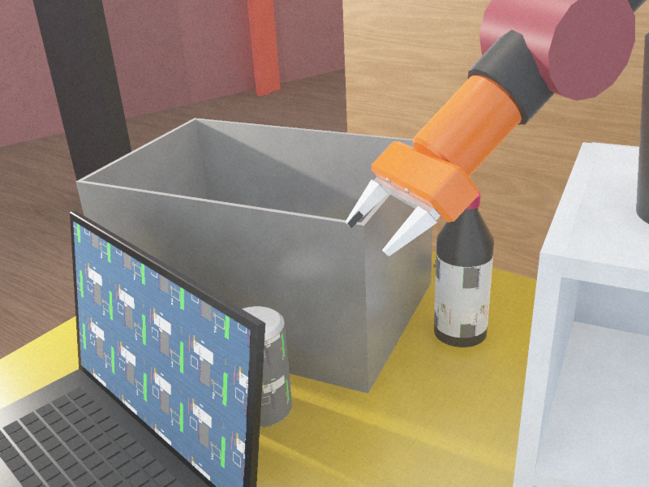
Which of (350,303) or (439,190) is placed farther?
(350,303)

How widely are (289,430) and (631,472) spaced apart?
0.386m

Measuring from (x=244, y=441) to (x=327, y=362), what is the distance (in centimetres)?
21.0

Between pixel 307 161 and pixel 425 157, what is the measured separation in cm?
44.7

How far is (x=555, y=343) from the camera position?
1.374 feet

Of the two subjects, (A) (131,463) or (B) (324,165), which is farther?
(B) (324,165)

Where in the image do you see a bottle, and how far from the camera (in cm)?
(463, 279), 80.4 cm

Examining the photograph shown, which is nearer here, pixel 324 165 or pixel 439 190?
pixel 439 190

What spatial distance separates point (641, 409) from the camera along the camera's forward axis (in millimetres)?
491

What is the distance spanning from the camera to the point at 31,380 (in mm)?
837

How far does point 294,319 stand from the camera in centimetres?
77.8

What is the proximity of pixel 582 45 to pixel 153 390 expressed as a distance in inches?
20.47

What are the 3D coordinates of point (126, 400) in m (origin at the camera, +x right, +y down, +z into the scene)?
(-0.223, 0.177, 0.753)

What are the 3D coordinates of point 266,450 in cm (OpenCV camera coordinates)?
(-6.2, 22.0, 71.3)

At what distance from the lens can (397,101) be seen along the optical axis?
4.387 feet

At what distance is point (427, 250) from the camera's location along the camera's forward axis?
937mm

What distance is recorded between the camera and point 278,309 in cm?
78.1

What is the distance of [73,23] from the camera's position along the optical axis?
7.963ft
